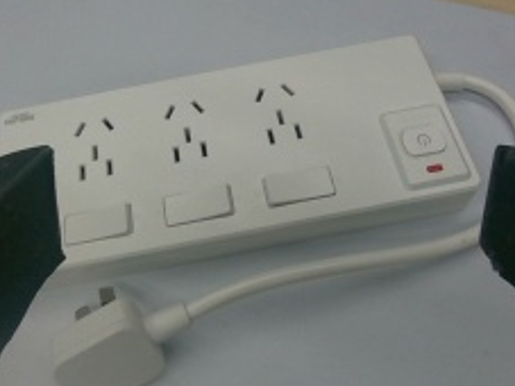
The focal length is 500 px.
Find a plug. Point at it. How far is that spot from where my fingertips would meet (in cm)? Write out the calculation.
Where the fingertips would meet: at (262, 166), depth ≈ 11.2 cm
Plug: at (110, 355), depth ≈ 18.2 cm
Forward = object depth − fingertip depth = 18.2 − 11.2 = 7.0 cm
Right of the fingertips ≈ -5.1 cm
Down from the fingertips ≈ 7.4 cm
Straight-line distance = √(forward² + right² + down²) = √(7.0² + (-5.1)² + 7.4²) = 11.4 cm
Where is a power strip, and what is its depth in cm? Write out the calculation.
Position in the image: (293, 148)
Edges: (221, 70), (254, 246)
Apparent span = √((254 − 221)² + (246 − 70)²) = 179 px
True span ≈ 8.7 cm
Depth = focal length × true span / apparent span = 500 × 8.7 / 179 = 24.3 cm
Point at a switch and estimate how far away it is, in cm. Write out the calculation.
Position in the image: (198, 205)
Edges: (167, 211), (229, 199)
Apparent span = √((229 − 167)² + (211 − 199)²) = 63 px
True span ≈ 2.7 cm
Depth = focal length × true span / apparent span = 500 × 2.7 / 63 = 21.4 cm
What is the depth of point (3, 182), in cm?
7.8
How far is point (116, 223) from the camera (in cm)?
21.0
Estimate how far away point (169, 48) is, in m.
0.288
